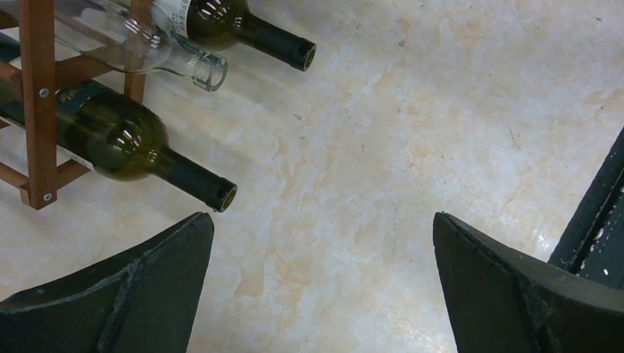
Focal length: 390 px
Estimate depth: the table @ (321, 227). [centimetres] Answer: 41.6 centimetres
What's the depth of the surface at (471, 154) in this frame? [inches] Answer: 16.8 inches
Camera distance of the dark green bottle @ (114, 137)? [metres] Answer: 0.337 metres
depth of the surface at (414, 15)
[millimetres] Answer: 468 millimetres
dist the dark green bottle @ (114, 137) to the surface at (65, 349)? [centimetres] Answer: 30.8 centimetres
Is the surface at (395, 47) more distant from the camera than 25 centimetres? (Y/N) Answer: Y
